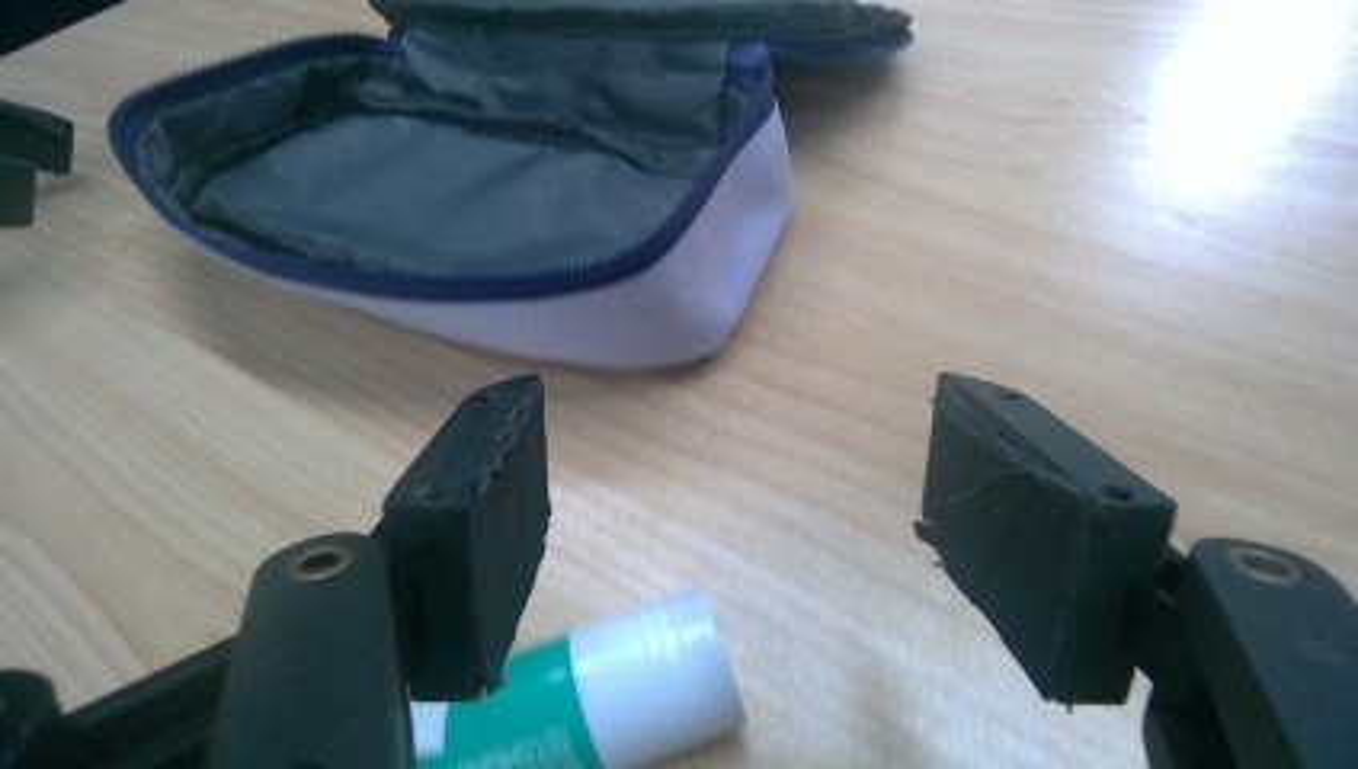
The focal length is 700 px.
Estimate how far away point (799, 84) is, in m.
0.278
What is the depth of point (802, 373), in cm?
18.5
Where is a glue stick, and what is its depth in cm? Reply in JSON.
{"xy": [619, 696], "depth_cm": 11.8}
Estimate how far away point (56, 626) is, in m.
0.164
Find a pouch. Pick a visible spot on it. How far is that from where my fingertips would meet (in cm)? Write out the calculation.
Where the fingertips would meet: pixel (732, 424), depth ≈ 11.2 cm
Pouch: pixel (501, 174), depth ≈ 24.7 cm
Ahead = object depth - fingertip depth = 24.7 - 11.2 = 13.5 cm
Right of the fingertips ≈ -7.2 cm
Down from the fingertips ≈ -8.1 cm
Straight-line distance = sqrt(ahead^2 + right^2 + down^2) = sqrt(13.5^2 + (-7.2)^2 + (-8.1)^2) = 17.3 cm
